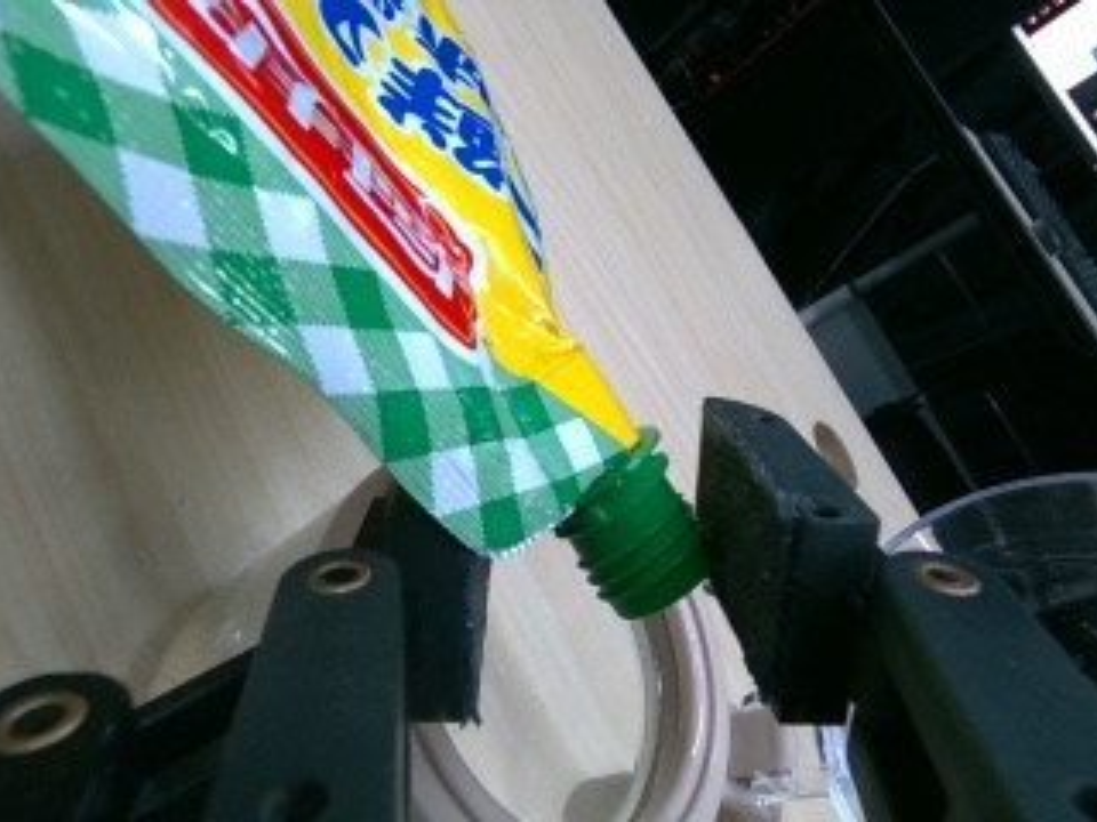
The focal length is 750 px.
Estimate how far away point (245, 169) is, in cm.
7.2
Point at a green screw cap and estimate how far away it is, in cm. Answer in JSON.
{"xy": [639, 536], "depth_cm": 9.5}
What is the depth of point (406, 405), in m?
0.081
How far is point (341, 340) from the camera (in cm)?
7.7
